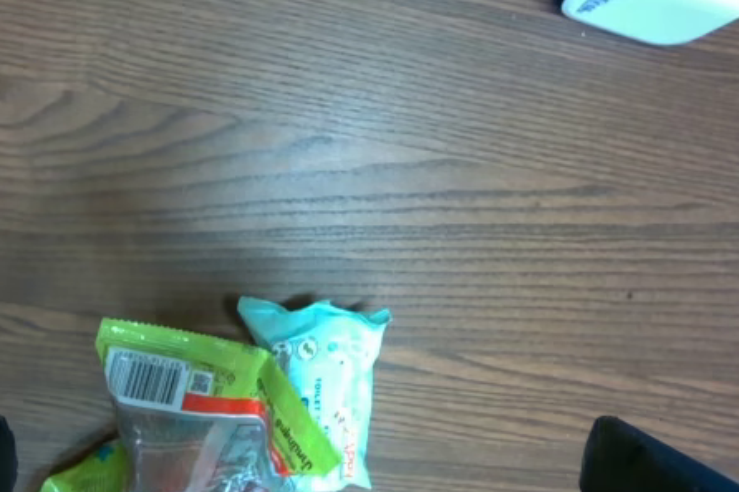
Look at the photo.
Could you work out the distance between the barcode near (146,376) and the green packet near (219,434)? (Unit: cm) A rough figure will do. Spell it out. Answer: Five centimetres
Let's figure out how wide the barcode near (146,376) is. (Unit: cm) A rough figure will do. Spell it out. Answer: Two centimetres
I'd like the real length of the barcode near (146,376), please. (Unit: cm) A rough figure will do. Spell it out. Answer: Three centimetres
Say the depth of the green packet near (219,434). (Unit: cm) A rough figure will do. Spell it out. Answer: Twenty-six centimetres
